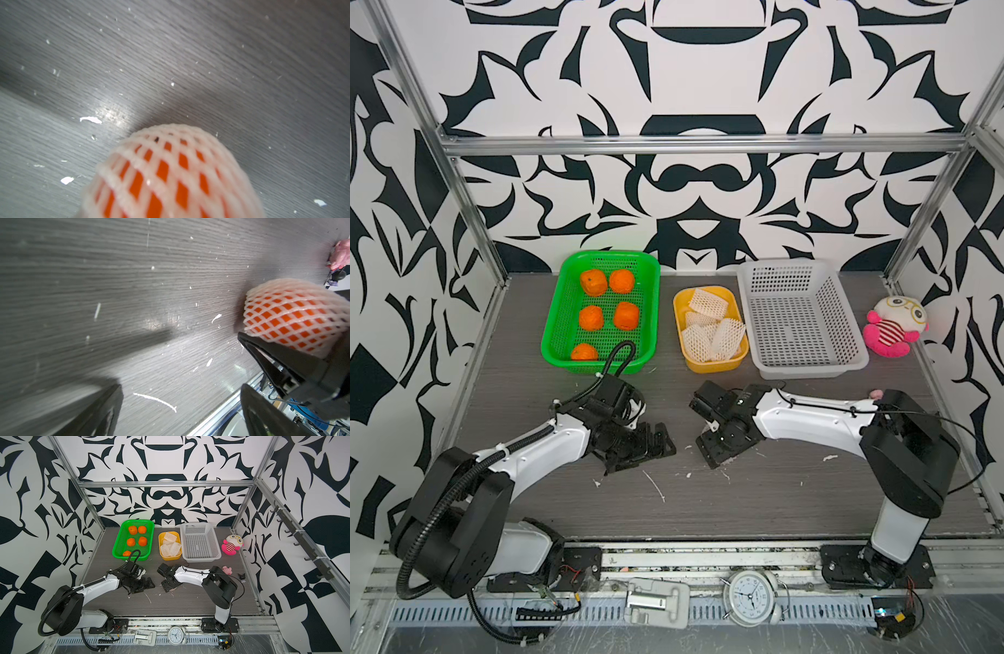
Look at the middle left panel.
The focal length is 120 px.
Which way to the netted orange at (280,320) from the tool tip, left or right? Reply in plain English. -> Aligning the TCP with the netted orange at (280,320) requires a shift to the right.
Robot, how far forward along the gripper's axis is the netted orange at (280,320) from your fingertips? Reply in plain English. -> The remaining forward travel before the fingers are even with the netted orange at (280,320) is 2.0 in.
